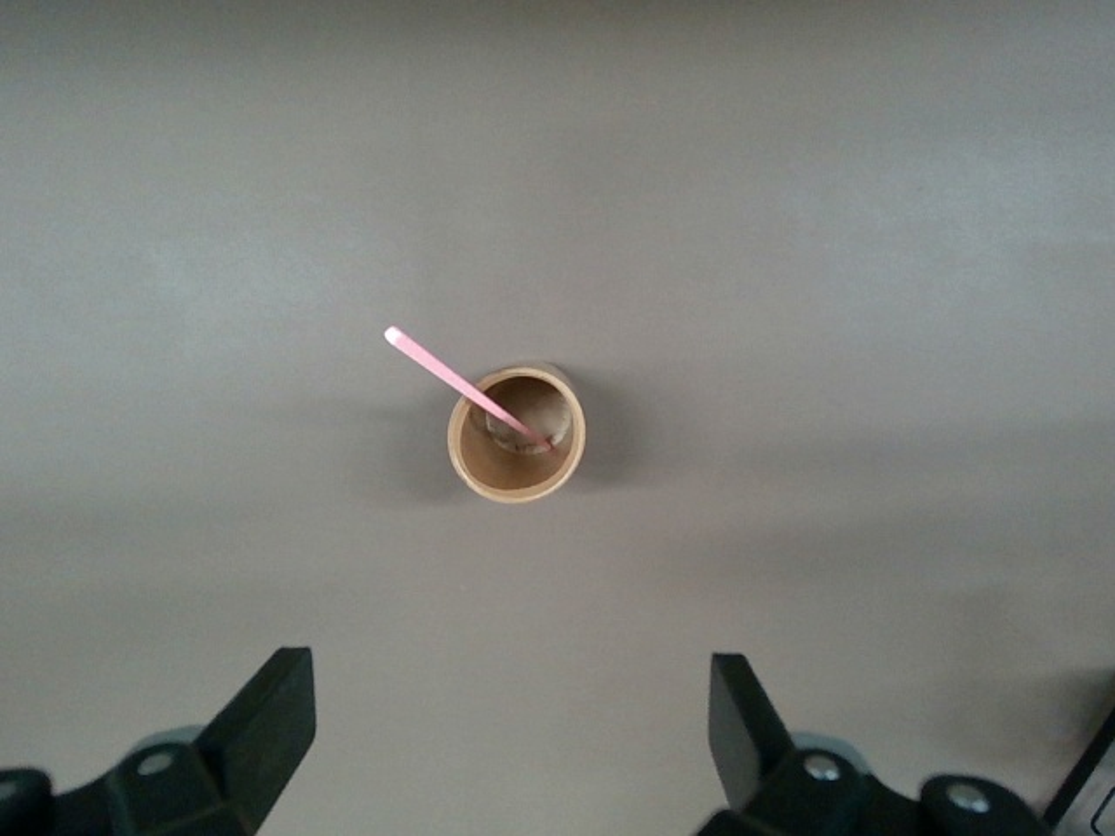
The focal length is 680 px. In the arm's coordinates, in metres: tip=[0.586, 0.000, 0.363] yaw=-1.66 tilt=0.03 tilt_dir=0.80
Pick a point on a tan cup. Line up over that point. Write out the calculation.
Tan cup: pixel (509, 469)
Spot straight below the gripper: (548, 479)
Gap right in the picture ≈ -0.028 m
Gap up in the picture ≈ -0.003 m
Picture right, in the arm's axes = (cos(yaw), sin(yaw)) = (cos(-1.66), sin(-1.66)) = (-0.089, -0.996)
Picture up, in the arm's axes = (-sin(yaw), cos(yaw)) = (0.996, -0.089)
Move = gap right * picture right + gap up * picture up = -0.028 * (-0.089, -0.996) + (-0.003) * (0.996, -0.089) = (0.000, 0.028) m
New position = tip + move = (0.586, 0.000) + (0.000, 0.028) = (0.586, 0.028) m
Distance to move = sqrt(0.000^2 + 0.028^2) = 0.028 m
Already lined up (within 0.02 m)? 0.028 >= 0.02, so no
